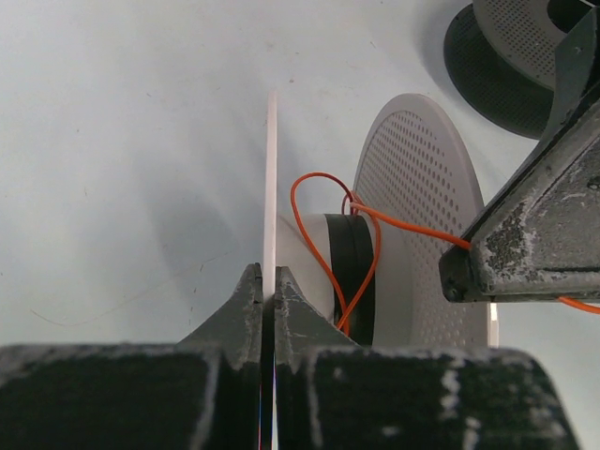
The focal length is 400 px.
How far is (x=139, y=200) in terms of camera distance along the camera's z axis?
352mm

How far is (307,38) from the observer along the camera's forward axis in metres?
0.438

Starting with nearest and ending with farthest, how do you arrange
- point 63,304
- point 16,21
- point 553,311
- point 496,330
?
point 496,330 < point 63,304 < point 553,311 < point 16,21

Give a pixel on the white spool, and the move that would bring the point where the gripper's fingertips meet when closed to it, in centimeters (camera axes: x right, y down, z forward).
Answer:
(424, 178), offset (5.8, -3.7, 1.0)

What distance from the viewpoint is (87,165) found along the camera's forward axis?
1.174 feet

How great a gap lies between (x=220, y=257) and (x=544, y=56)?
34.1 centimetres

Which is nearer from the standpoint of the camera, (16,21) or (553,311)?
(553,311)

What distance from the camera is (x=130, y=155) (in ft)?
1.201

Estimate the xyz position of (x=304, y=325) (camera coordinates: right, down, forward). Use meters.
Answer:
(0.001, 0.022, 0.090)

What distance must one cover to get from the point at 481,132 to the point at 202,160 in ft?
0.920

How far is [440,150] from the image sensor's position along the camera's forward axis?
148mm

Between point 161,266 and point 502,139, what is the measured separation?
35.5cm

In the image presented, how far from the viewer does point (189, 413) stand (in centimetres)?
3.1

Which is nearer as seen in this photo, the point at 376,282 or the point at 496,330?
the point at 496,330

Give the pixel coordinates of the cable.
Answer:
[414, 228]

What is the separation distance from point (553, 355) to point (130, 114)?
435 mm

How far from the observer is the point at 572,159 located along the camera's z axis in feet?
0.318

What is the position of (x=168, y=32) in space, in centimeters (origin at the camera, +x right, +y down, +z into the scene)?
(-14.1, -20.6, 42.2)

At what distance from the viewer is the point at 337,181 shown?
36.8cm
